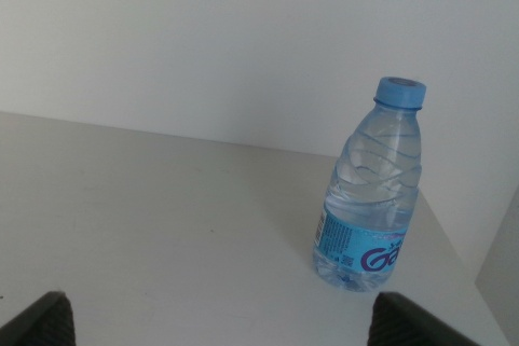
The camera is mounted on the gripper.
Q: does the bottle @ 372,193 fall within 19 centimeters of gripper tips
Format: JSON
A: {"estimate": false}
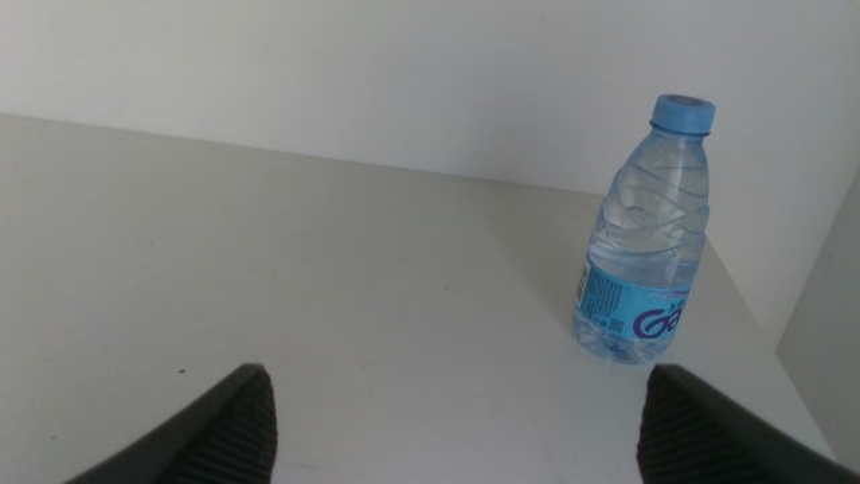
Q: does the bottle fall within 10 centimeters of gripper tips
Format: JSON
A: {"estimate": false}
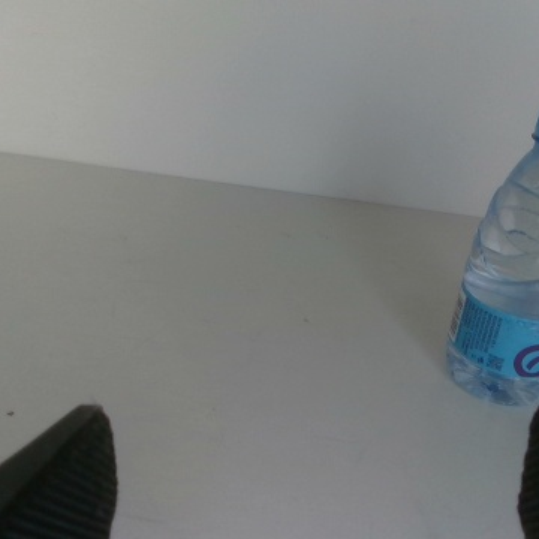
Q: does the bottle @ 529,271 fall within 41 centimeters of gripper tips
Format: JSON
A: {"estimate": true}
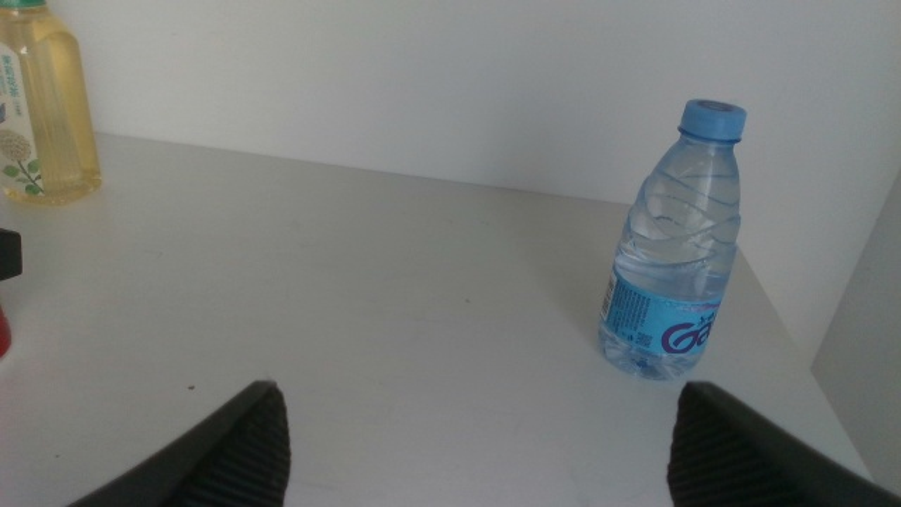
Q: does the bottle @ 677,247 fall within 10 centimeters of gripper tips
Format: JSON
A: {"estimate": false}
